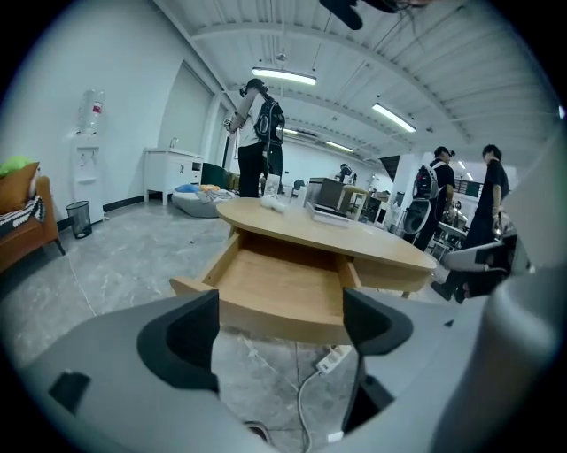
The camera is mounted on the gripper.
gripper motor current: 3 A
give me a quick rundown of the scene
It's a bright indoor workspace with a gray floor, white walls and a white ceiling with strip lights. A light wood table with an open, empty drawer is in front of the gripper. Several people are standing around, some wearing backpacks, and there's a brown seat on the left.
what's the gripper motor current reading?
3 A
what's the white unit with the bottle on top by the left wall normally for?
It's a water dispenser, used for serving drinking water.
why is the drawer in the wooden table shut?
It isn't, it's pulled open.
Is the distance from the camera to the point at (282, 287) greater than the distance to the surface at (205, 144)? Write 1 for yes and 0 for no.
0
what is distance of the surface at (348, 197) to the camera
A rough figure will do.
It's roughly 1.7 m from the lens.
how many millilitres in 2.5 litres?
2.5 litres is 2500 millilitres.
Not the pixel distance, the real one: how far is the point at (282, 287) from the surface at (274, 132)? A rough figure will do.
Roughly 1.3 m in a straight line.
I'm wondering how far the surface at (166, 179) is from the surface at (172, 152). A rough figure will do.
approx 0.4 m
